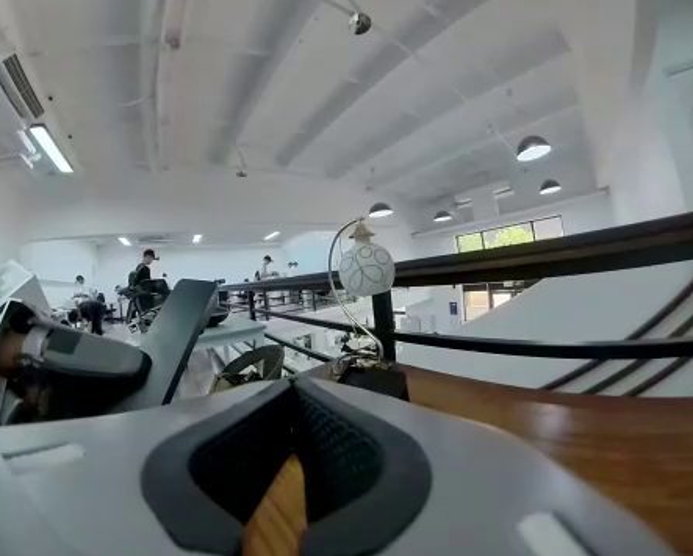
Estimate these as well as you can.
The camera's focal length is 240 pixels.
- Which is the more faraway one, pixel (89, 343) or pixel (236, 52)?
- Pixel (236, 52)
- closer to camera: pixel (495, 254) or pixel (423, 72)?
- Pixel (495, 254)
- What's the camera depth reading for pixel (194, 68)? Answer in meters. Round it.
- 2.0 m
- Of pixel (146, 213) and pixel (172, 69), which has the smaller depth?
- Pixel (172, 69)
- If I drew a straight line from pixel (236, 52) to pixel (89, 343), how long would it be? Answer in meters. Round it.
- 3.7 m
